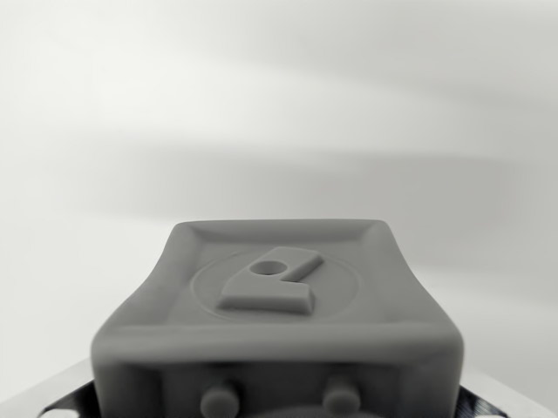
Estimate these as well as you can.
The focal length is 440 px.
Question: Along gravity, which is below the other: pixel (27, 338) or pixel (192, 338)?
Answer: Pixel (27, 338)

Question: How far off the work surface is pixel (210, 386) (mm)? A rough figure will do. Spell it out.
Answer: One hundred fifty-two millimetres

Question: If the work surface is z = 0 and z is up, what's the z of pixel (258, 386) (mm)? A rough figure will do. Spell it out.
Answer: One hundred fifty-two millimetres

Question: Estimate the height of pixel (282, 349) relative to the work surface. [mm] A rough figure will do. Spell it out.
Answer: One hundred fifty-two millimetres

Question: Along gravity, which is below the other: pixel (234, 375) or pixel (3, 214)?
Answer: Pixel (3, 214)

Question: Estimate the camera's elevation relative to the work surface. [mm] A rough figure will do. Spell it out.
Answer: Two hundred twelve millimetres

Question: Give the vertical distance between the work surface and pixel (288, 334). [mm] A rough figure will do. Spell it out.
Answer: One hundred fifty millimetres

